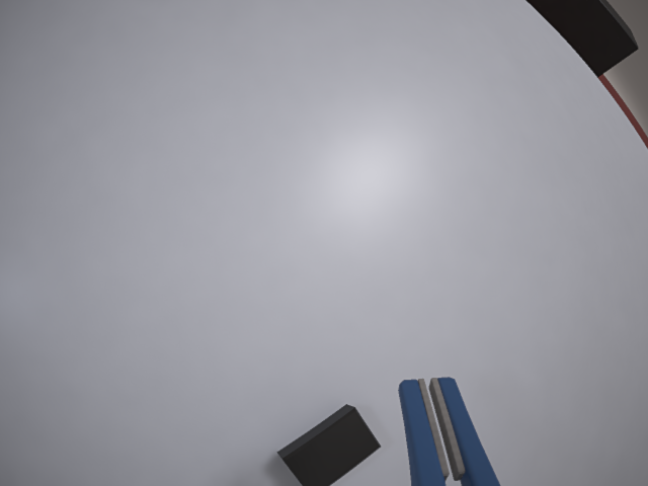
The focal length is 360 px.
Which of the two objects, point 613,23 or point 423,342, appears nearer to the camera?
point 423,342

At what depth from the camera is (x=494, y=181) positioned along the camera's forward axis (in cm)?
27.4

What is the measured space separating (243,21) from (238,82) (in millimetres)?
67

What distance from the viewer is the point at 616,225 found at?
350 mm

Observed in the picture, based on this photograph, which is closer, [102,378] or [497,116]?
[102,378]

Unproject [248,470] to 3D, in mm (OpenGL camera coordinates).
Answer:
(-40, -118, -156)

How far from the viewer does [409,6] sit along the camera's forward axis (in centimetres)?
31.6

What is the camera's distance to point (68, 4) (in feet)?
0.618

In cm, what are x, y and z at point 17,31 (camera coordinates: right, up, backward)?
(-24.0, 16.4, -16.8)

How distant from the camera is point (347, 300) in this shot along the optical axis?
20.1cm

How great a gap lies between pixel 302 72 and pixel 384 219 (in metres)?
0.122

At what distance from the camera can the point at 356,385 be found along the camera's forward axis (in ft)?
0.620

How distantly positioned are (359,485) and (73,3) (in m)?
0.401

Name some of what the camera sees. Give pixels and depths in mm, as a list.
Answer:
- block [330, 449]: 160 mm

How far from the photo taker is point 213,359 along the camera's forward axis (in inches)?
6.61

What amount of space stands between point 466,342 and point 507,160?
17.5 centimetres

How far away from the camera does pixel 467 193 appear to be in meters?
0.258

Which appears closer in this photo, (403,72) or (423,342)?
(423,342)
